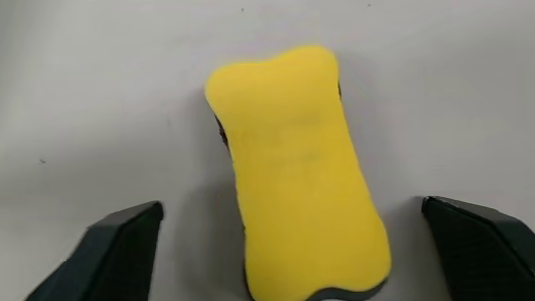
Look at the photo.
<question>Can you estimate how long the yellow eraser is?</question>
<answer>2.6 in</answer>
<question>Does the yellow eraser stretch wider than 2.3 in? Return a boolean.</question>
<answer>false</answer>
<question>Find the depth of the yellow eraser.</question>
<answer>3.8 in</answer>
